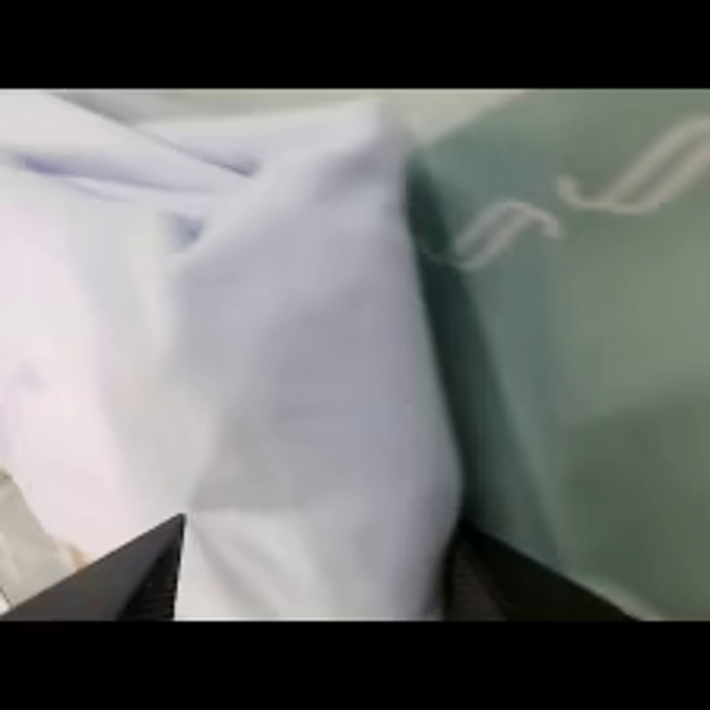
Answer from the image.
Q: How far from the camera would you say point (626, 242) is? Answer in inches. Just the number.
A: 4.2
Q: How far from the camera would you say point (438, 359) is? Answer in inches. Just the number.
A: 5.8
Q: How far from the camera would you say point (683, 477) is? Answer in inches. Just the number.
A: 4.5
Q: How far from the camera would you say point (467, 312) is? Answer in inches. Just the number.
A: 5.4
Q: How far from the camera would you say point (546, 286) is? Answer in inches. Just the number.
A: 4.7
